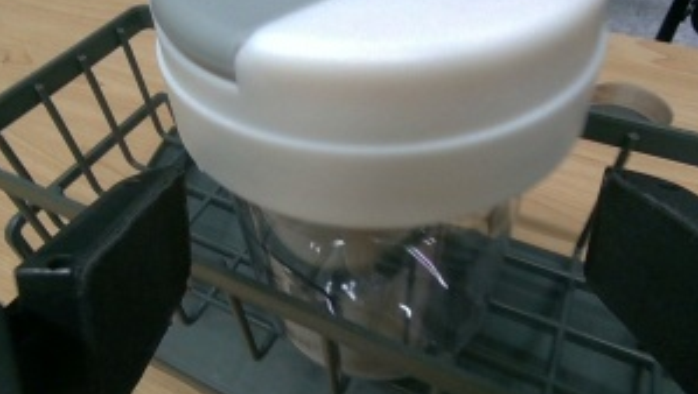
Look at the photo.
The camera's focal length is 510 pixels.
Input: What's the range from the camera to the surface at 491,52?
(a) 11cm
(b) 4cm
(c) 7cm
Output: (c) 7cm
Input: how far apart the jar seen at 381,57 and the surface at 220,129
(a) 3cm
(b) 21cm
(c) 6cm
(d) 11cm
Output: (a) 3cm
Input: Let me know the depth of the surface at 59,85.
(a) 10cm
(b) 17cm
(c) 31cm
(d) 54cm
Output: (b) 17cm
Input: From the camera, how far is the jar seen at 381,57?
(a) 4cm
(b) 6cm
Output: (b) 6cm
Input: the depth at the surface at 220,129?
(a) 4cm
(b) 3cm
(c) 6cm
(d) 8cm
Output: (d) 8cm
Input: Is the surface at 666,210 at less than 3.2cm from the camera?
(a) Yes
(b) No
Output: (b) No
